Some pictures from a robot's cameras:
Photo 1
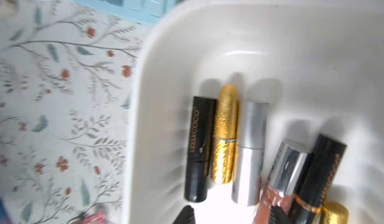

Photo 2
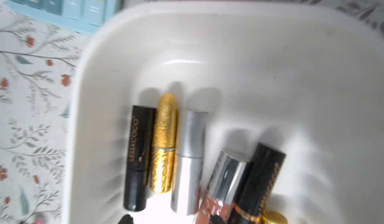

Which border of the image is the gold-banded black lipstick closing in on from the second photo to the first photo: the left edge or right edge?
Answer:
right edge
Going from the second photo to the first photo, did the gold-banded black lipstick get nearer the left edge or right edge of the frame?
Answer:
right edge
